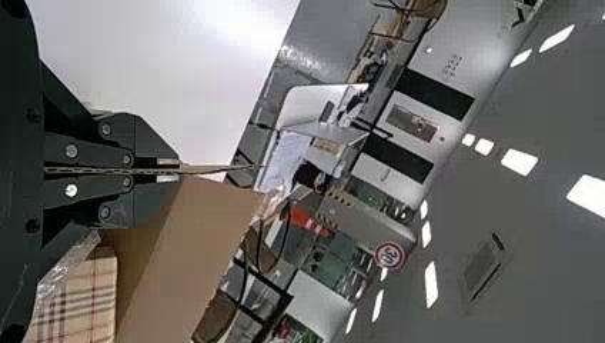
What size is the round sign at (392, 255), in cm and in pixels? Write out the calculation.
Physical size ≈ 45.6 cm
Opposite edges: (374, 255), (404, 255)
Size in the image = 404 - 374 = 30 px
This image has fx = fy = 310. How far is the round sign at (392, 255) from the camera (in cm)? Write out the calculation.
Distance = focal length * physical size / size in the image = 310 * 45.6 / 30 = 471.2 cm
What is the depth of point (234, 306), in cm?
178.0
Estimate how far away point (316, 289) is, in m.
10.79
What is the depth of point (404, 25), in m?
4.80
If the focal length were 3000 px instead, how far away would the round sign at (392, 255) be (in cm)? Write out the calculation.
Distance = focal length * physical size / size in the image = 3000 * 45.6 / 30 = 4560.0 cm
